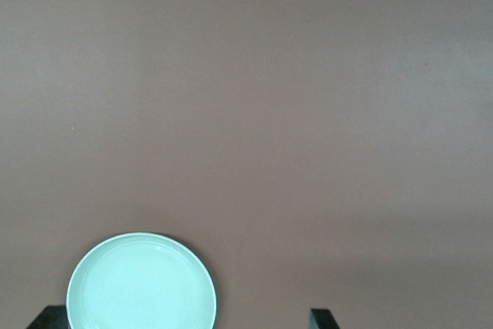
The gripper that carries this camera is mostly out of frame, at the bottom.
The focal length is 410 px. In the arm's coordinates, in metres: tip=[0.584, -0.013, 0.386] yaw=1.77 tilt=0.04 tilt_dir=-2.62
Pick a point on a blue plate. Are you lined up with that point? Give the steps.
Blue plate: pixel (142, 294)
Going straight down, the gripper lands at: (212, 191)
Gap right in the image ≈ -0.098 m
Gap up in the image ≈ -0.139 m
Image right, in the arm's axes = (cos(yaw), sin(yaw)) = (cos(1.77), sin(1.77)) = (-0.198, 0.980)
Image up, in the arm's axes = (-sin(yaw), cos(yaw)) = (-0.980, -0.198)
Move = gap right · image right + gap up · image up = -0.098 · (-0.198, 0.980) + (-0.139) · (-0.980, -0.198) = (0.156, -0.069) m
New position = tip + move = (0.584, -0.013) + (0.156, -0.069) = (0.740, -0.082) m
Distance to move = √(0.156² + (-0.069)²) = 0.171 m
Lined up (within 0.02 m)? 0.171 ≥ 0.02, so no
